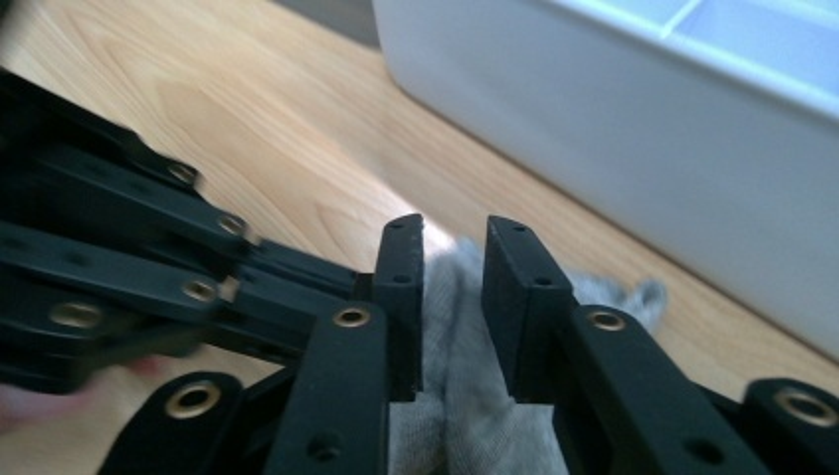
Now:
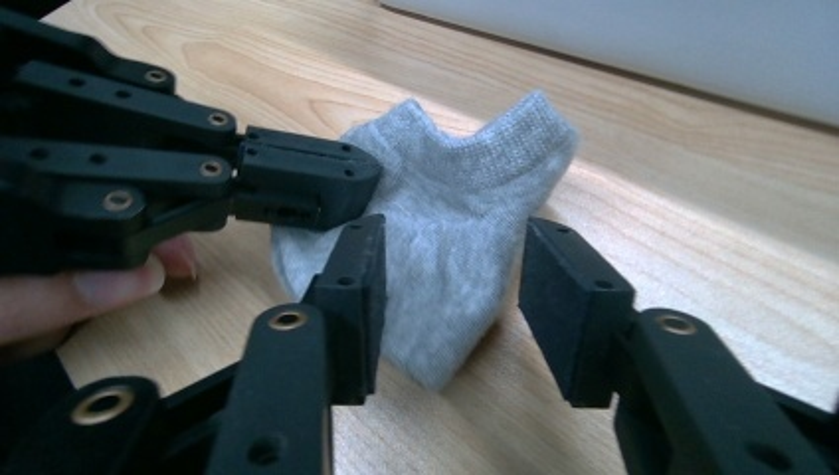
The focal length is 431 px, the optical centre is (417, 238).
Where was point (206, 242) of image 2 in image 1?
hidden
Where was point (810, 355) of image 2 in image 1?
out of view
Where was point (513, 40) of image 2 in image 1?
[546, 178]
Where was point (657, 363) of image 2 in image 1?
on the gripper
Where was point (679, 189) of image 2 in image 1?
hidden
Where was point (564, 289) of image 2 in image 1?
on the gripper
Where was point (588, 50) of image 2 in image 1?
[629, 225]
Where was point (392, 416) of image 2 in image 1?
out of view
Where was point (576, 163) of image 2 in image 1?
hidden
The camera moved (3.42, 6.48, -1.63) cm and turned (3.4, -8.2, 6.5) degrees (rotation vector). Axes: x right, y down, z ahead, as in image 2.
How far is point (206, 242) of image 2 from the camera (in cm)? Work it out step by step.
Match in image 1: hidden, so can't triangulate
Depth ≈ 16.6 cm
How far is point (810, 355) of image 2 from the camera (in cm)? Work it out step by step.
Match in image 1: out of view, so can't triangulate
Depth ≈ 9.9 cm
